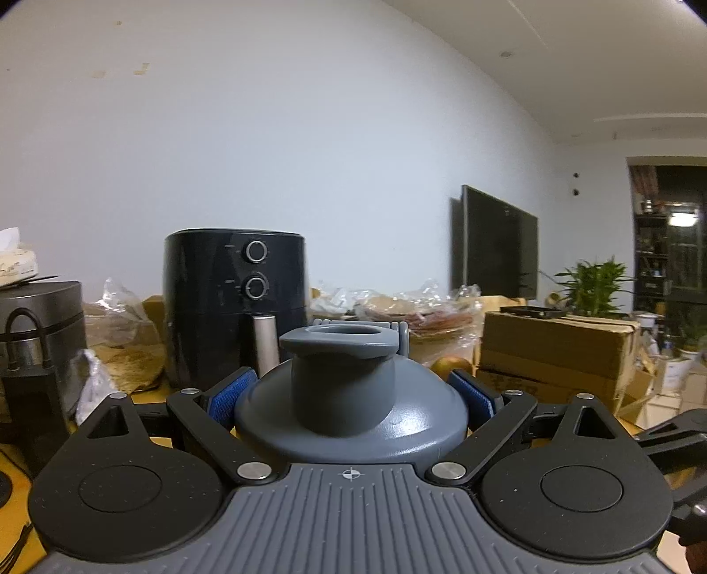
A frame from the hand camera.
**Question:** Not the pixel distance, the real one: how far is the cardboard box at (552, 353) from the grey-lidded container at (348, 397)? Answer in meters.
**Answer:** 0.403 m

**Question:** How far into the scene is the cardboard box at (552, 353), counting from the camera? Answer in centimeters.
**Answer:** 37.7 cm

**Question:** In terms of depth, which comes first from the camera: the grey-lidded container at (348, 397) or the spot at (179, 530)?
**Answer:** the spot at (179, 530)

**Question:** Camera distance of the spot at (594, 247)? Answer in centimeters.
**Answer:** 243.1 cm

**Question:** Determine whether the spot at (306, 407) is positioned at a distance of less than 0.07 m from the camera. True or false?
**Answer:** false

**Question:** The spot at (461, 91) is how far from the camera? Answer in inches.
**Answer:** 60.2 in

